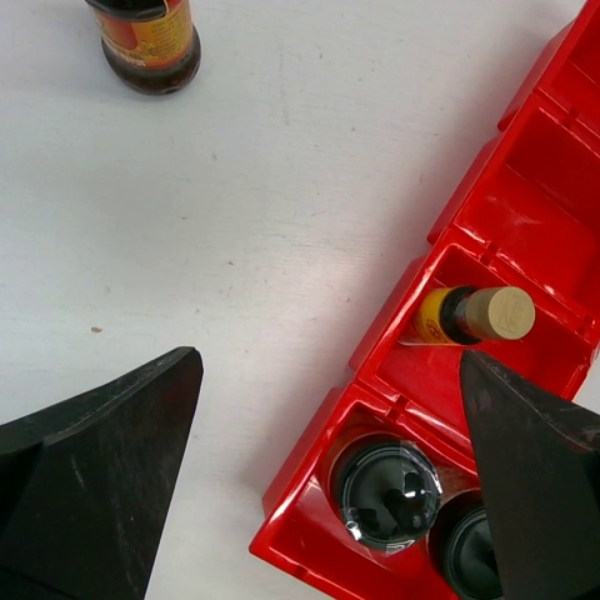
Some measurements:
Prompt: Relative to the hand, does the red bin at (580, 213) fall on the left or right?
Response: right

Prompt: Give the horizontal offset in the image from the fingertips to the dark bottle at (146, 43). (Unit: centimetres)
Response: left by 11.7

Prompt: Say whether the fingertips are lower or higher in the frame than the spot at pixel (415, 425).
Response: higher

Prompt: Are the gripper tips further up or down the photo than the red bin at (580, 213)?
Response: down

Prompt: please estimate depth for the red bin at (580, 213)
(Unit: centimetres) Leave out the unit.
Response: 42.5

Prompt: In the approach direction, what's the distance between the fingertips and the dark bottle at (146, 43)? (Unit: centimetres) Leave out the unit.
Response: 22.6

